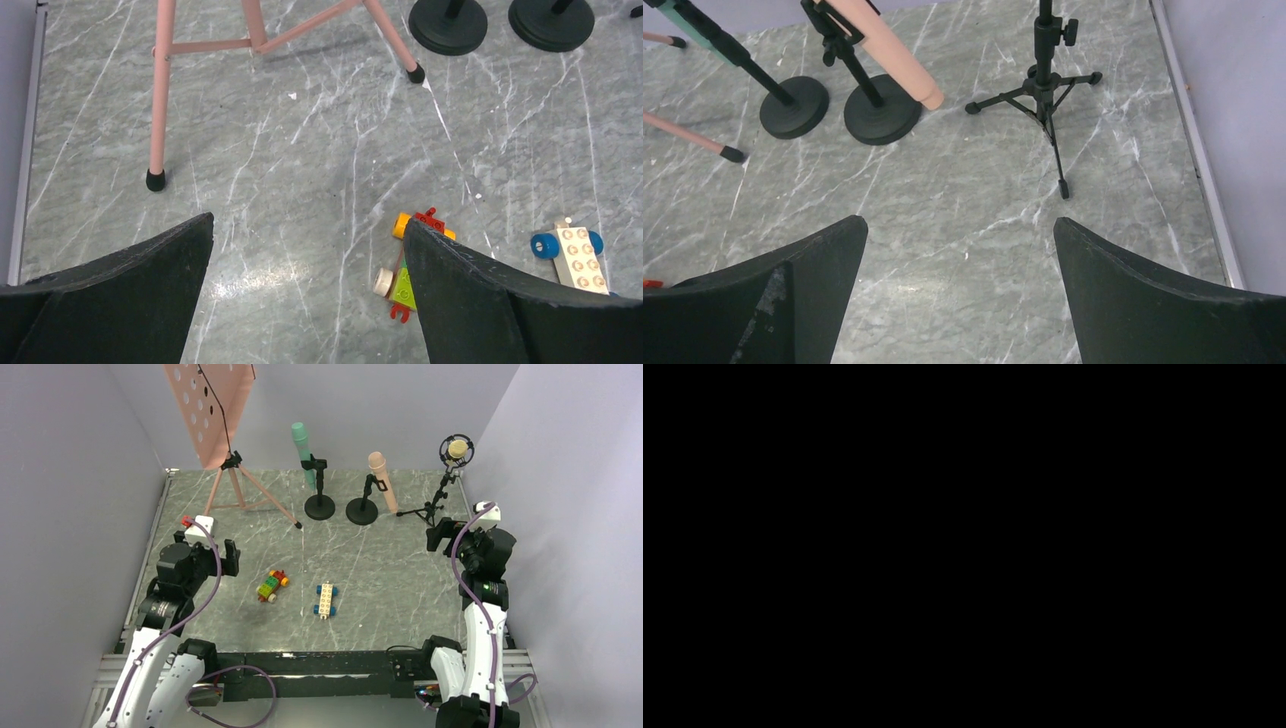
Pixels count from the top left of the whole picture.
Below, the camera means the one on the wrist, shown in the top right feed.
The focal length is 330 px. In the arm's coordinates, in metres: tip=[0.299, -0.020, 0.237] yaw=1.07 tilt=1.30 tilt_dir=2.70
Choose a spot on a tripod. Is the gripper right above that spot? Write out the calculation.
Tripod: at (1044, 82)
Going straight down, the gripper lands at: (1006, 285)
Offset right in the picture ≈ 0.057 m
Offset up in the picture ≈ 0.188 m
Picture right, in the arm's axes = (cos(yaw), sin(yaw)) = (cos(1.07), sin(1.07)) = (0.480, 0.877)
Picture up, in the arm's axes = (-sin(yaw), cos(yaw)) = (-0.877, 0.480)
Move = offset right × picture right + offset up × picture up = 0.057 × (0.480, 0.877) + 0.188 × (-0.877, 0.480) = (-0.138, 0.140) m
Goal = tip + move = (0.299, -0.020) + (-0.138, 0.140) = (0.161, 0.120) m
Distance to move = √((-0.138)² + 0.140²) = 0.197 m
Lined up (within 0.02 m)? 0.197 ≥ 0.02, so no
